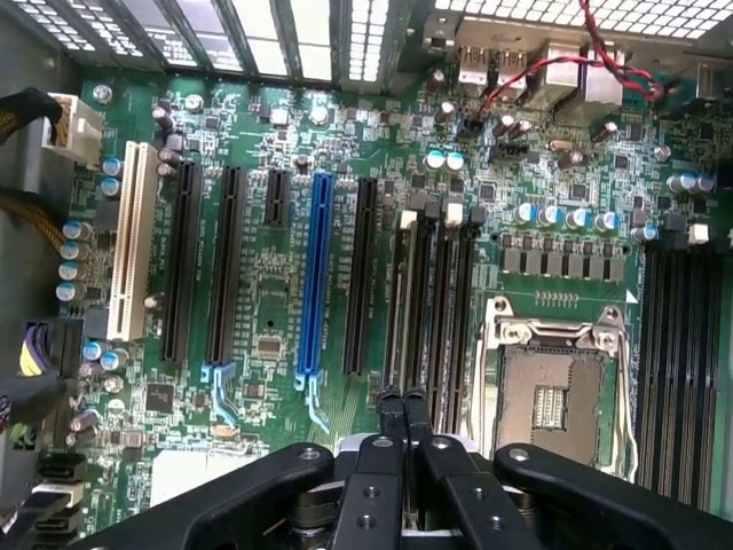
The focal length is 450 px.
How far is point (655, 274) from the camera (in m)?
0.218
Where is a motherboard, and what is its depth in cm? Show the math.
Location: (293, 252)
Edges: (62, 302), (642, 310)
Size in pixels = √((642 - 62)² + (310 - 302)²) = 580 px
Actual size ≈ 27.7 cm
Distance = focal length × actual size / size in pixels = 450 × 27.7 / 580 = 21.5 cm
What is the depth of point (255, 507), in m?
0.088
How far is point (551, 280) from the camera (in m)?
0.219
